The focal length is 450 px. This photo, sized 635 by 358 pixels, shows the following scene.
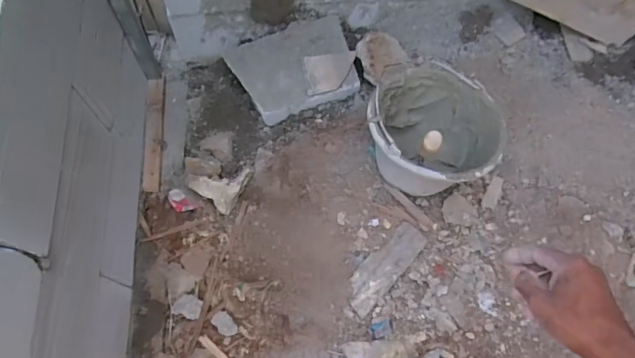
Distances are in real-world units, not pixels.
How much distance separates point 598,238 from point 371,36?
24.52 inches

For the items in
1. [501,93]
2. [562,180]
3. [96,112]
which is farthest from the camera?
[501,93]

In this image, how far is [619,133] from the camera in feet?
3.270

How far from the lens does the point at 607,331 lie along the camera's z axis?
1.288 feet

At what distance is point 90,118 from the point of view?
81.8 centimetres

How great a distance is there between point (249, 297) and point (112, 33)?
2.077ft

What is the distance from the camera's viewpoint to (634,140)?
0.979 meters

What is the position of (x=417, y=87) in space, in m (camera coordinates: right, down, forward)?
(0.199, -0.181, 0.904)

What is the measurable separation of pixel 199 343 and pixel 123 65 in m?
0.642

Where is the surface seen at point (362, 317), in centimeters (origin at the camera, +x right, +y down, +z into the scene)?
(8.4, 25.9, 84.6)

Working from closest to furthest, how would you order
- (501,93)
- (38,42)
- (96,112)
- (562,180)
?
(38,42) < (96,112) < (562,180) < (501,93)

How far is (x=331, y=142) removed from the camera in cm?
100.3

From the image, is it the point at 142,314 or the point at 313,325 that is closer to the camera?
the point at 313,325

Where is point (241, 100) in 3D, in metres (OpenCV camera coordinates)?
(-0.202, -0.207, 1.196)

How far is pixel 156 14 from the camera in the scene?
115.7 centimetres

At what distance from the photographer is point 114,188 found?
0.912 metres

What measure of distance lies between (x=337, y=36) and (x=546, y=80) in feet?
1.633

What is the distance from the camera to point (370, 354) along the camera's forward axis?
31.78 inches

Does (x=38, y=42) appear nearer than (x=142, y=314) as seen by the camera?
Yes

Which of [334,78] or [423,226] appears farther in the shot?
[334,78]

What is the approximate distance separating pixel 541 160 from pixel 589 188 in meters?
0.108

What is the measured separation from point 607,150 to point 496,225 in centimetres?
31.3

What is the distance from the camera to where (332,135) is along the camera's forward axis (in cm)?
102.2
